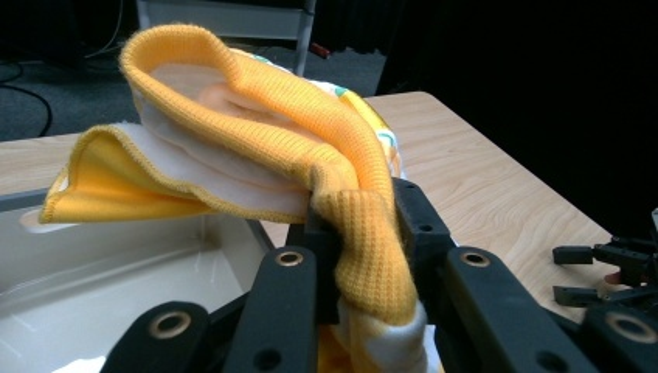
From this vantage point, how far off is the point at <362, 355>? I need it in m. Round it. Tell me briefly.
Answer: It's roughly 0.08 m from the lens.
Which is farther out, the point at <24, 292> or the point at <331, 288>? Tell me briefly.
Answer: The point at <24, 292> is the farther one.
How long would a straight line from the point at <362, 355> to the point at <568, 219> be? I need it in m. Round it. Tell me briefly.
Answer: It comes to 0.55 m.
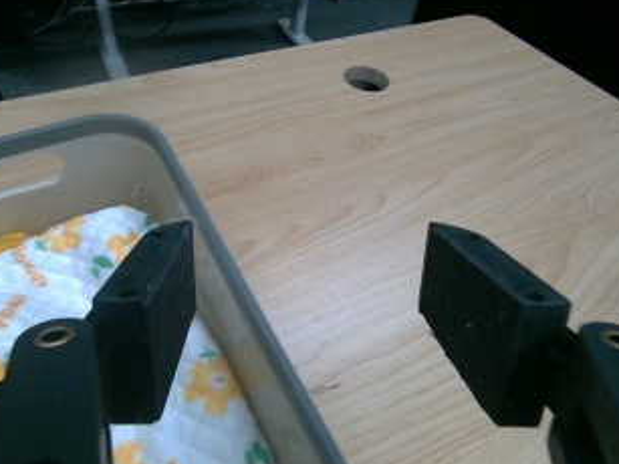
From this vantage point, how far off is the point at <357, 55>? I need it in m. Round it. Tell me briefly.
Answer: It's roughly 0.50 m from the lens.
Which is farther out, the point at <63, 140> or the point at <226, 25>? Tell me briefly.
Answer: The point at <226, 25> is the farther one.
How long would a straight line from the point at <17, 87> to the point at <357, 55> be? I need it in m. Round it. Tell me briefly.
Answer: It comes to 1.36 m.
